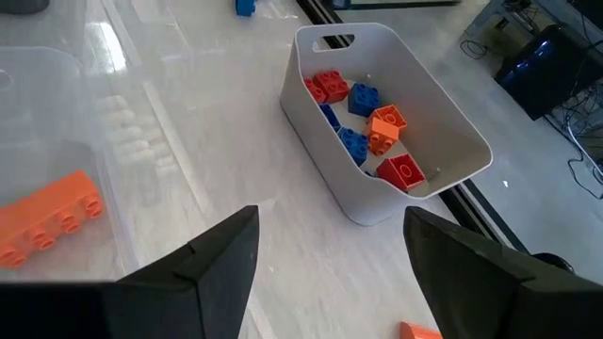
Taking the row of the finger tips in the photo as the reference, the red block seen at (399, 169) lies above it.
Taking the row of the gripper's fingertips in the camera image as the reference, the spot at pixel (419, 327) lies below it.
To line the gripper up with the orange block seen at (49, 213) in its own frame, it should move 6.3 in to the left and 1.2 in down.
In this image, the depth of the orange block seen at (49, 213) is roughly 7.1 in.
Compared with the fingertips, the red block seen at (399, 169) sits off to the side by 3.1 in to the right.
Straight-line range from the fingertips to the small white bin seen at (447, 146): 10.4 in.
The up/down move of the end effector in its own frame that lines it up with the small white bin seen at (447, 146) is 1.4 in down.
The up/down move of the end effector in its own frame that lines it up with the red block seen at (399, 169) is 1.8 in down.
